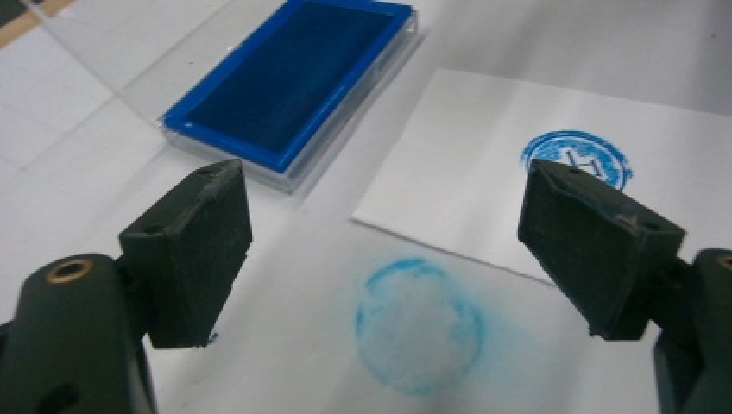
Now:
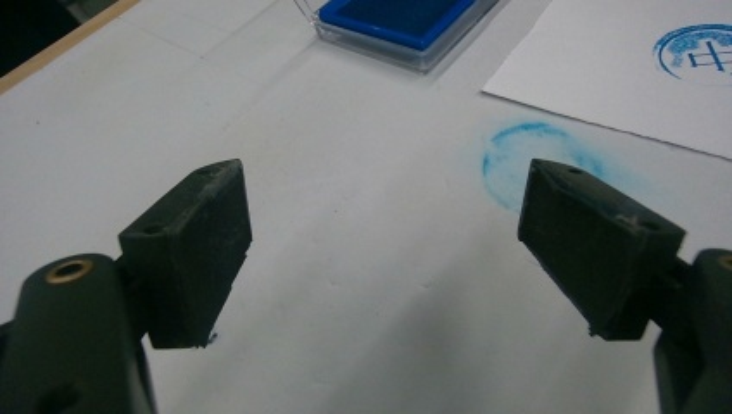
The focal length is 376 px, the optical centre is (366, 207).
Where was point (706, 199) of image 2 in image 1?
[586, 355]
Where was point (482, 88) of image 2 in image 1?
[353, 215]
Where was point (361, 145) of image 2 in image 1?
hidden
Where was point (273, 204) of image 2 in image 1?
hidden
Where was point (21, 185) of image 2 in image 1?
out of view
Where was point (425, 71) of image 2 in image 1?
[289, 192]
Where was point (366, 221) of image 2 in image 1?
out of view
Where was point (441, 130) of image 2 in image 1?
[309, 273]
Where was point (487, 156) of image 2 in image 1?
[361, 308]
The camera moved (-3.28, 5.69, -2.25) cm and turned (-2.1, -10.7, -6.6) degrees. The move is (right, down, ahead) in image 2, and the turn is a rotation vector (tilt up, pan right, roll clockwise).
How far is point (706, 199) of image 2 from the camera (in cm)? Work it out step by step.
Match in image 1: (586, 355)
Lens distortion: small
Corrected for the turn = (586, 355) rotated by (2.1, 10.7, 6.6) degrees = (667, 390)
Parallax in y = 390 - 199 = 191 px
Pixels from centre = 390 - 207 = 183 px
Depth = (focal length * move down - pixels from centre * move ahead) / parallax = (376 * 5.69 - 183 * (-2.25)) / 191 = (2139.44 - (-411.75)) / 191 = 2551.19 / 191 = 13.4 cm
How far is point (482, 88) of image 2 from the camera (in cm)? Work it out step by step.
Match in image 1: (353, 215)
Lens distortion: small
Corrected for the turn = (353, 215) rotated by (2.1, 10.7, 6.6) degrees = (423, 204)
Parallax in y = 204 - 88 = 116 px
Pixels from centre = 204 - 207 = -3 px
Depth = (focal length * move down - pixels from centre * move ahead) / parallax = (376 * 5.69 - (-3) * (-2.25)) / 116 = (2139.44 - 6.75) / 116 = 2132.69 / 116 = 18.4 cm
